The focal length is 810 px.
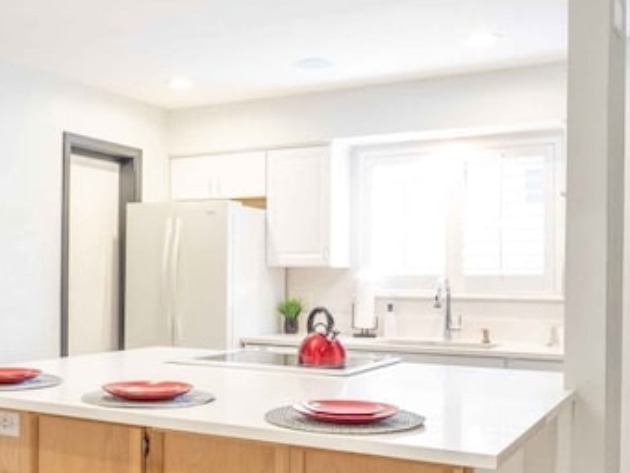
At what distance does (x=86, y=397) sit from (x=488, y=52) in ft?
9.58

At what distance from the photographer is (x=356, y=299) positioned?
17.4 feet

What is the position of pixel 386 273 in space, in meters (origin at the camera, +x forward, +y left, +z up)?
(5.30, -0.45, -0.24)

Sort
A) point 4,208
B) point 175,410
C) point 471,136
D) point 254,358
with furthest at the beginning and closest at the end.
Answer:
point 471,136 > point 4,208 > point 254,358 > point 175,410

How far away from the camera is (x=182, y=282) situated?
4.89 meters

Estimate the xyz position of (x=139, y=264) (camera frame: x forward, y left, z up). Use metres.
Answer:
(5.04, 1.11, -0.18)

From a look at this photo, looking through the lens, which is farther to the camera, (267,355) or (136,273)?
(136,273)

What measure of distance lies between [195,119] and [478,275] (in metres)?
2.16

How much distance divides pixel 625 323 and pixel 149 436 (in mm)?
2628

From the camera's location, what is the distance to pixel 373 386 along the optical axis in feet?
9.01

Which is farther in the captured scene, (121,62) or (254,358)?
(121,62)

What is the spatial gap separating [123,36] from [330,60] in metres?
1.13

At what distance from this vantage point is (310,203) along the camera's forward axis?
203 inches

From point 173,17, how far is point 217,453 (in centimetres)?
221

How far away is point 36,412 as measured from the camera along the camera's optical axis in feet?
7.92

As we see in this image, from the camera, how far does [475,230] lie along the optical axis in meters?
5.06

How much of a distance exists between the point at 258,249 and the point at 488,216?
142 cm

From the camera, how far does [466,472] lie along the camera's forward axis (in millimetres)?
1944

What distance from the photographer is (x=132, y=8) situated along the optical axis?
3.55 meters

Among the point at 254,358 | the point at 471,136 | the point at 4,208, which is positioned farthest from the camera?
the point at 471,136

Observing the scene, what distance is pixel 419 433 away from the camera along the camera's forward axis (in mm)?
1948

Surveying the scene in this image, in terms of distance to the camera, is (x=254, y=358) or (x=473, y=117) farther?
(x=473, y=117)

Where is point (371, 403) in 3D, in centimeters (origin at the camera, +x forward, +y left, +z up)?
(221, -15, -45)
